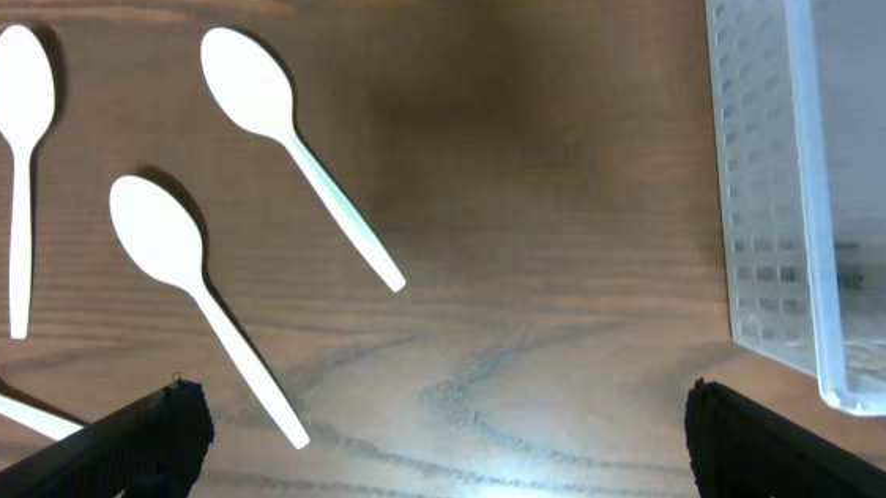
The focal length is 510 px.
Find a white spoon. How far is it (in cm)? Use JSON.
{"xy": [21, 84], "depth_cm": 28.4}
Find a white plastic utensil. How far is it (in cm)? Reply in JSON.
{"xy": [155, 226], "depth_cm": 27.7}
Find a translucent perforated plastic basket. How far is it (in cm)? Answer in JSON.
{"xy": [823, 10], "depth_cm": 27.2}
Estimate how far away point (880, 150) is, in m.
0.27
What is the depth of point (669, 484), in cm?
26.0
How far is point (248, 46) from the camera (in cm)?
28.0
